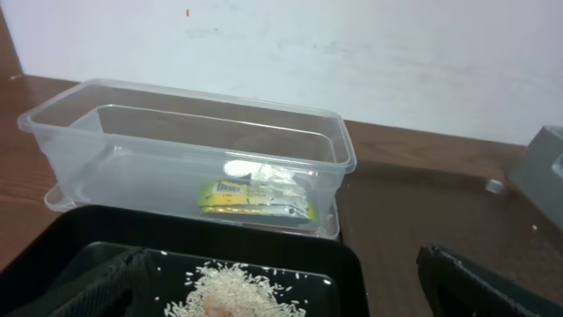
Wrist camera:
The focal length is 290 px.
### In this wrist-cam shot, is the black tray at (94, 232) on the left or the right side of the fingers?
left

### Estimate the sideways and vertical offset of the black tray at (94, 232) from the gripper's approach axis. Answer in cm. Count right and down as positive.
(-18.4, 11.3)

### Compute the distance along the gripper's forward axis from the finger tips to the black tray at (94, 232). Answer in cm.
14.5

